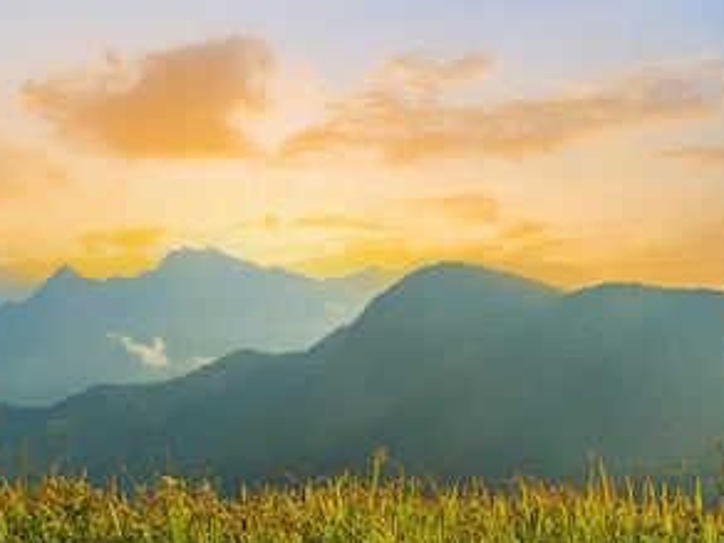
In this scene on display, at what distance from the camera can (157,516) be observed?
865cm

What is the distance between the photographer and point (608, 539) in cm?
925

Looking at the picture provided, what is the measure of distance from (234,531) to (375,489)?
228 centimetres

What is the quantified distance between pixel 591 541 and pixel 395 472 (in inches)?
116

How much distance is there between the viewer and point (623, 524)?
380 inches

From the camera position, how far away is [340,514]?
8744 millimetres

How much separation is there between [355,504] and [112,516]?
2139 mm

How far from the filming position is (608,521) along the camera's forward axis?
974 cm

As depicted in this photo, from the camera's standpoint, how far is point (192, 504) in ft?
30.1

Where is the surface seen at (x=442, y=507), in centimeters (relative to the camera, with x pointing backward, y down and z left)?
(-994, 222, -76)

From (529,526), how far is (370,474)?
6.14 feet

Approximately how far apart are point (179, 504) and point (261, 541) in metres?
0.90

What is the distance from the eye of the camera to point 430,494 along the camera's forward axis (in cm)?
1145

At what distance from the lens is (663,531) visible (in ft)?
31.1

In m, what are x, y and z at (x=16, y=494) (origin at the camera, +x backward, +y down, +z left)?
(-9.32, 1.98, 3.06)

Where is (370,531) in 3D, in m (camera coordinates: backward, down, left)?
(-8.45, 2.09, -0.07)

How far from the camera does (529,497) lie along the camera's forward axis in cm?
1051
